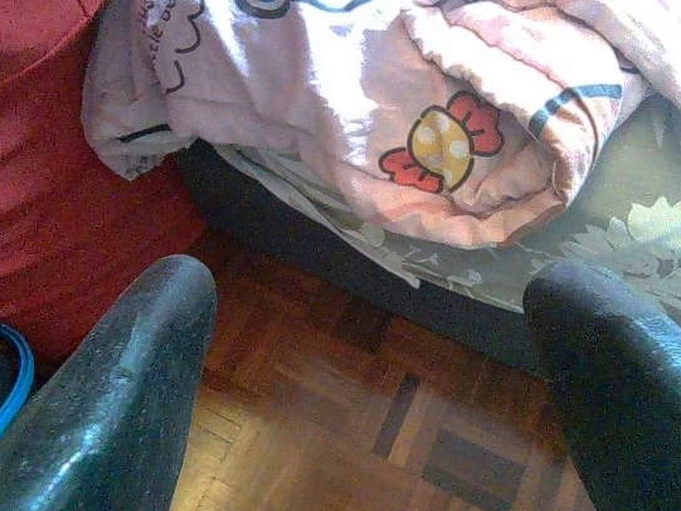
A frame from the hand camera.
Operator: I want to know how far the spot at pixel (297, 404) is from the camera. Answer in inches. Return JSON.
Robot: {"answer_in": 27.7}
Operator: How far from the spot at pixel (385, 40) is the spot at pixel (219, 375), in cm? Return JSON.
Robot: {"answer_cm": 51.3}
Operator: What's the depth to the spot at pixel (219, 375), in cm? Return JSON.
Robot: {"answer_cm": 72.1}
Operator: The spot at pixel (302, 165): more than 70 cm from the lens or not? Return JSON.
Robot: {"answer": false}
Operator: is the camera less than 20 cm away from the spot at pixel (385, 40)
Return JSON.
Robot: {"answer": false}
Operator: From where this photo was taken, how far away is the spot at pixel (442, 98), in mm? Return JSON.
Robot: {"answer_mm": 380}
